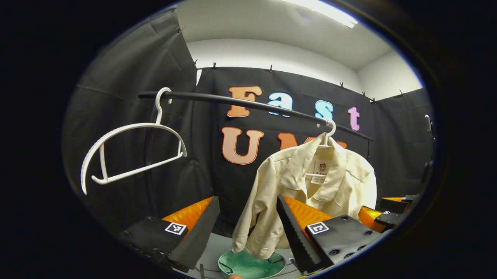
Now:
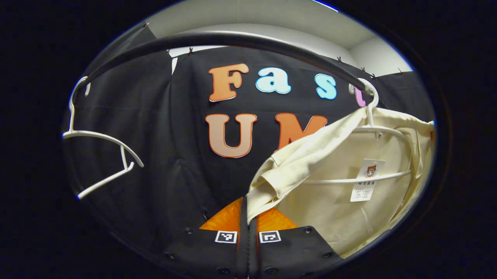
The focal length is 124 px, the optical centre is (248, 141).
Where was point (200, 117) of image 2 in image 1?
[217, 127]
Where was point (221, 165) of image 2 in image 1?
[228, 169]
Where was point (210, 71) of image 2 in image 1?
[230, 89]
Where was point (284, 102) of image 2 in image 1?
[286, 124]
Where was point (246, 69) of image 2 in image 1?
[259, 92]
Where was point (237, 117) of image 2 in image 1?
[247, 132]
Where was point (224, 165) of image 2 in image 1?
[231, 169]
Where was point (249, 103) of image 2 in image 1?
[259, 122]
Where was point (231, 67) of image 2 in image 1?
[248, 88]
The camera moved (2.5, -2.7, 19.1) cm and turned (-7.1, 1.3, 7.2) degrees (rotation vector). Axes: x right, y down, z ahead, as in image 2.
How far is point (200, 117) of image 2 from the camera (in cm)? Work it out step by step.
In image 1: (217, 127)
Lens distortion: too large to triangulate
Depth: about 80.2 cm
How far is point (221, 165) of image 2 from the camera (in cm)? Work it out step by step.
In image 1: (228, 169)
Lens distortion: small
Corrected for the turn = (228, 169) rotated by (7.1, -1.3, -7.2) degrees = (228, 156)
Parallax in y = 156 - 165 = -9 px, too small to triangulate
Depth: about 80.9 cm
